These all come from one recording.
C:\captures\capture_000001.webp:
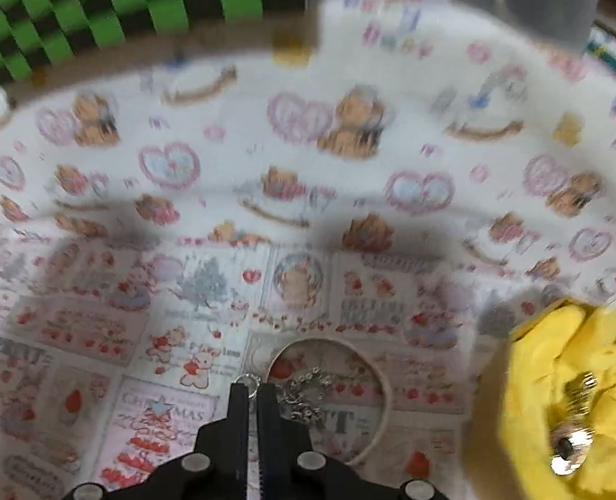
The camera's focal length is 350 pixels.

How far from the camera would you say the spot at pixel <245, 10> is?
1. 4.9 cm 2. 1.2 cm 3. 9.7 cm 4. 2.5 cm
3. 9.7 cm
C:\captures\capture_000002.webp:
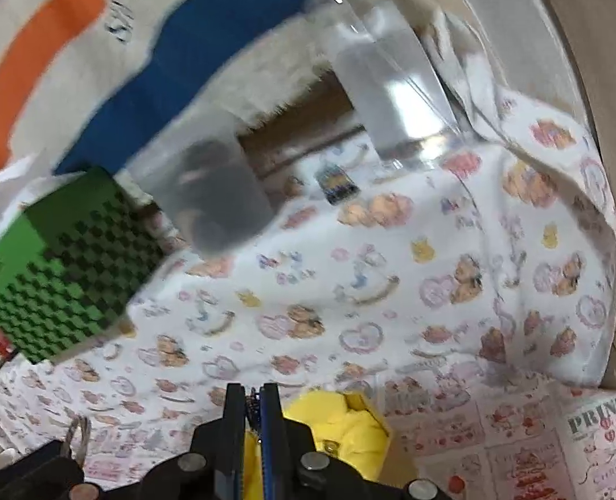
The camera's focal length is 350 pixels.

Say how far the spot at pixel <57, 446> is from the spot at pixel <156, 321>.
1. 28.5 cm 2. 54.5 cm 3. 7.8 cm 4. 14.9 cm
4. 14.9 cm
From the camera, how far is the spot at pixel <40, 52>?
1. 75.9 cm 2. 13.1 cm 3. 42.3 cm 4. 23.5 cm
4. 23.5 cm
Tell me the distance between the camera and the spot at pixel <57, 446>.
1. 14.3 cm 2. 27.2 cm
1. 14.3 cm
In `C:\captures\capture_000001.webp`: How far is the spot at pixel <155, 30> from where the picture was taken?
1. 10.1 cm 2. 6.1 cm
1. 10.1 cm
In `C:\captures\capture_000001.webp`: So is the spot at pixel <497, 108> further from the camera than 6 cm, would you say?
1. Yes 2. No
1. Yes
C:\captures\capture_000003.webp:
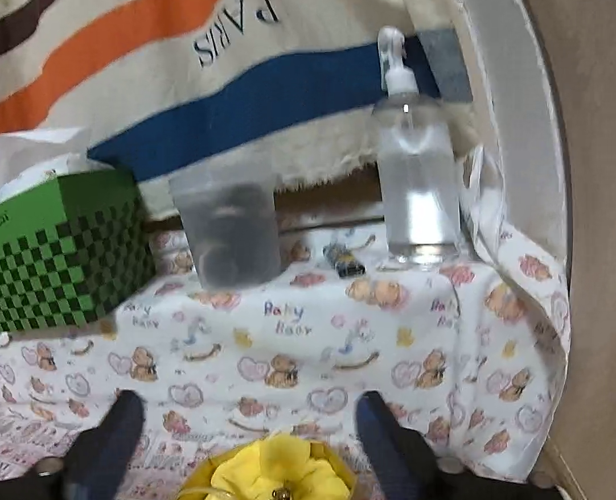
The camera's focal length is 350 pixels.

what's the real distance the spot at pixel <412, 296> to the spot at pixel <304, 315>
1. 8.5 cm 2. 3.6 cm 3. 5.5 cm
1. 8.5 cm
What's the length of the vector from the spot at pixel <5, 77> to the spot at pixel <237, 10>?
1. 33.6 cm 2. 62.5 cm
1. 33.6 cm
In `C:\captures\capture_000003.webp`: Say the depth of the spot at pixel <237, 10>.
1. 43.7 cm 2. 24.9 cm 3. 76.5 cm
2. 24.9 cm
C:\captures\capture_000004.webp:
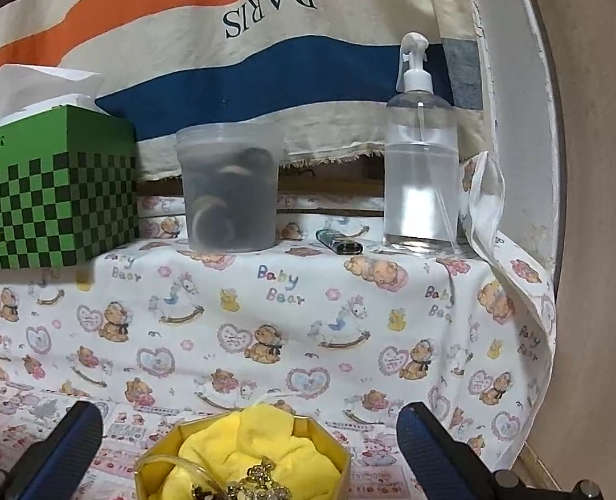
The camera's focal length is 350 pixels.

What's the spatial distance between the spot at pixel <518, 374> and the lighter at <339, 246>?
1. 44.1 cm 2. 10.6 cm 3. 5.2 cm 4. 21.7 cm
4. 21.7 cm
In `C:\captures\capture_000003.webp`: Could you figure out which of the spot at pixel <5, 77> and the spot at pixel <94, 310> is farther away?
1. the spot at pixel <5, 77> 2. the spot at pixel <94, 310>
1. the spot at pixel <5, 77>
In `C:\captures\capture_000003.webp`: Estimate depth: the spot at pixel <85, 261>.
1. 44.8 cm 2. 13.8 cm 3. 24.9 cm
3. 24.9 cm
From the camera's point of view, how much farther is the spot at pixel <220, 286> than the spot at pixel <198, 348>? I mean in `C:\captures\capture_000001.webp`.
2.6 cm.
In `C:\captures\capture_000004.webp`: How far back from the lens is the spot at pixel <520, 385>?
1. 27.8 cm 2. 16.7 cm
1. 27.8 cm
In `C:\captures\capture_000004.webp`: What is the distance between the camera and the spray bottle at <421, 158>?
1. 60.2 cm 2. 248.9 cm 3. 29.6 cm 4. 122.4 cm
3. 29.6 cm
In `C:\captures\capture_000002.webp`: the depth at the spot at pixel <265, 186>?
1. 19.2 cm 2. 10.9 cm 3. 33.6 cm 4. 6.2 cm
3. 33.6 cm
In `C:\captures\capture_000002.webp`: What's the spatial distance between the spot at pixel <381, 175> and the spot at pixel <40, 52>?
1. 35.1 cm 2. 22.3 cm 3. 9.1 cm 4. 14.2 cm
1. 35.1 cm
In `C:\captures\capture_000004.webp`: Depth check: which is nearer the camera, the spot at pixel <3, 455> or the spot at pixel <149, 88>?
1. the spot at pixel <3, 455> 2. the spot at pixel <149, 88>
1. the spot at pixel <3, 455>
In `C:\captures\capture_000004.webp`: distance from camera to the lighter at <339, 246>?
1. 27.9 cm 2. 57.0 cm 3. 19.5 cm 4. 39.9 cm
1. 27.9 cm
